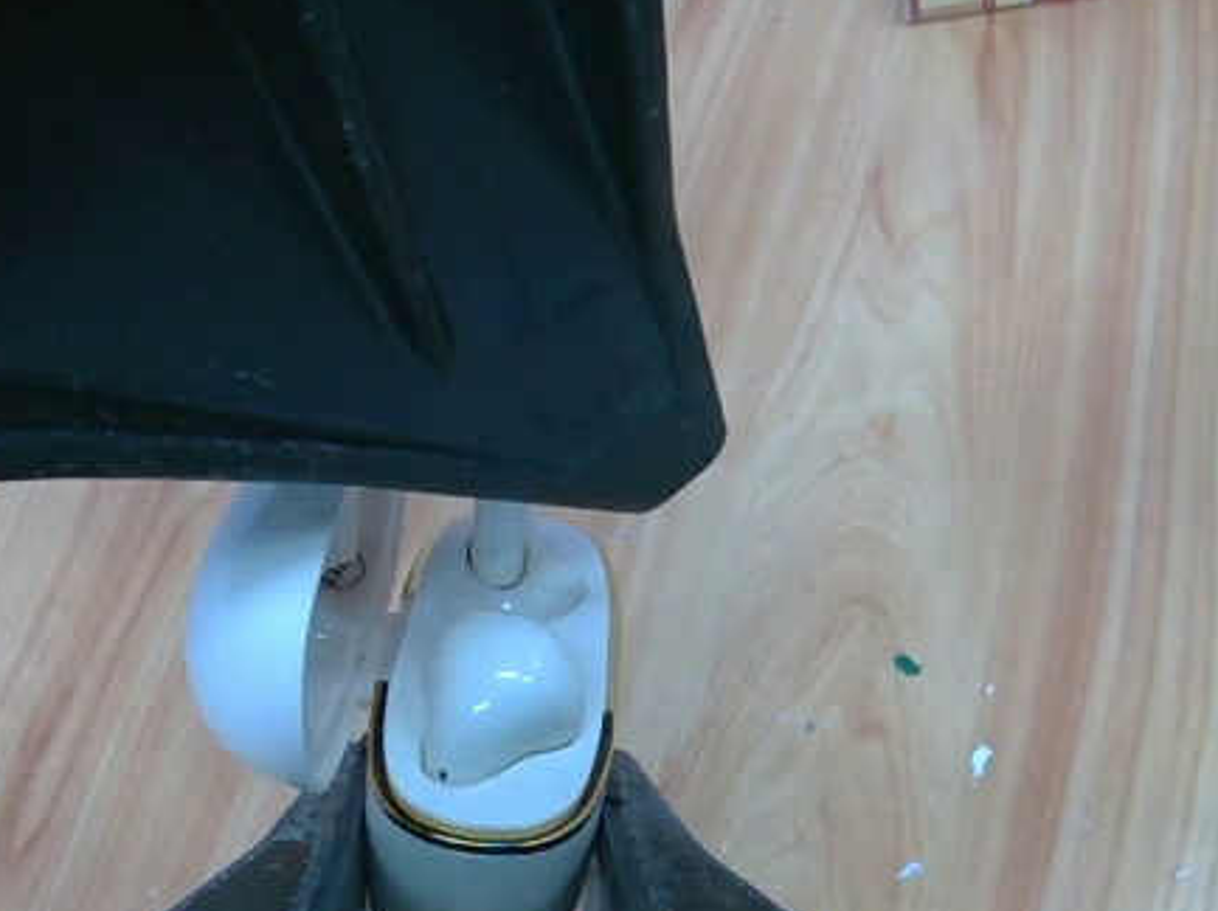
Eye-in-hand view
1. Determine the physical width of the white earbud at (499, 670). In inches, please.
Just about 0.6 inches.
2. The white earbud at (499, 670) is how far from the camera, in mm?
Approximately 105 millimeters.
